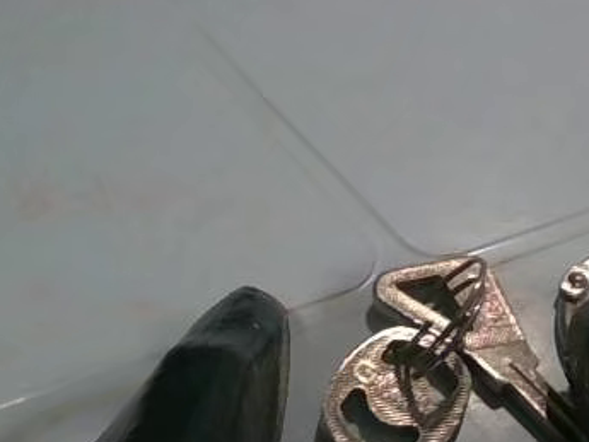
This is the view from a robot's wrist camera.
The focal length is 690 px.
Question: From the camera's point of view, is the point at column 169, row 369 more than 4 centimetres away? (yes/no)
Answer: yes

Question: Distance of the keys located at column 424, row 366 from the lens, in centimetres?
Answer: roughly 10.9 centimetres

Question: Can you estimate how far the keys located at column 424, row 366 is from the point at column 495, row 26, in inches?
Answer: roughly 4.8 inches

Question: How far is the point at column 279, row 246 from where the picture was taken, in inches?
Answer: roughly 5.4 inches

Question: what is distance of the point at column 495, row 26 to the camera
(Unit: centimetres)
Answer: roughly 19.6 centimetres

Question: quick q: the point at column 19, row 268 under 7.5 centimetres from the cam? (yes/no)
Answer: no

